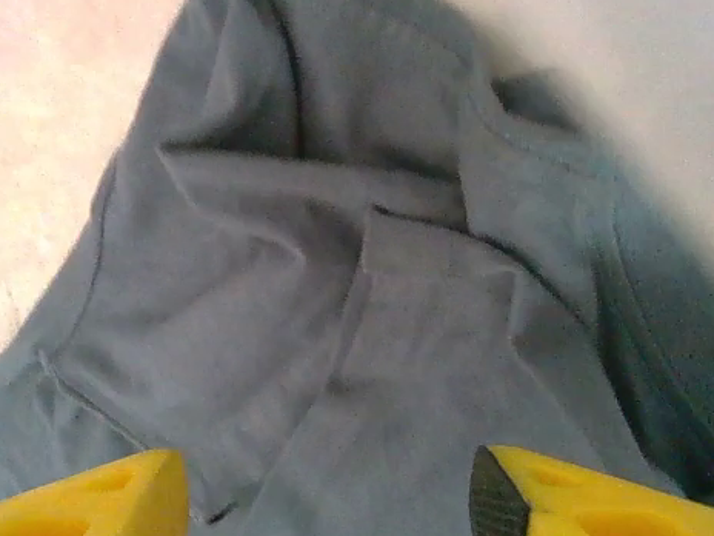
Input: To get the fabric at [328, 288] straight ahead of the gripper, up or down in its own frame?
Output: down
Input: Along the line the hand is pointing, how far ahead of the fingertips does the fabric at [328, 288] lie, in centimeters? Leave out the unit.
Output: 10.4
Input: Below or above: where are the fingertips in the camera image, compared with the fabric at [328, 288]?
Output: below
